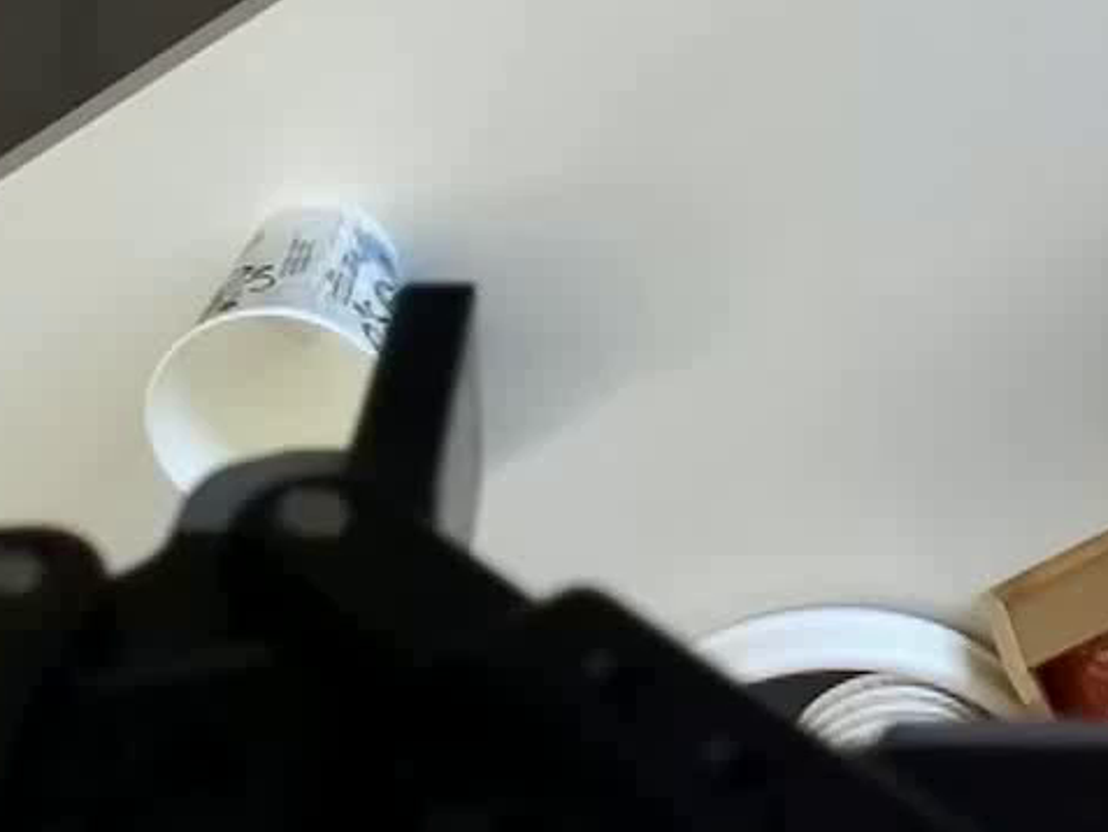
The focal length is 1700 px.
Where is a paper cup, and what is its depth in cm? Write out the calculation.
Location: (263, 377)
Edges: (190, 487), (382, 230)
Size in the image = sqrt((382 - 190)^2 + (487 - 230)^2) = 321 px
Actual size ≈ 12.0 cm
Distance from the camera = focal length * actual size / size in the image = 1700 * 12.0 / 321 = 63.6 cm
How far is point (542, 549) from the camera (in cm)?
73.2
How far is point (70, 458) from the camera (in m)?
0.708
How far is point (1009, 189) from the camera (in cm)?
66.2
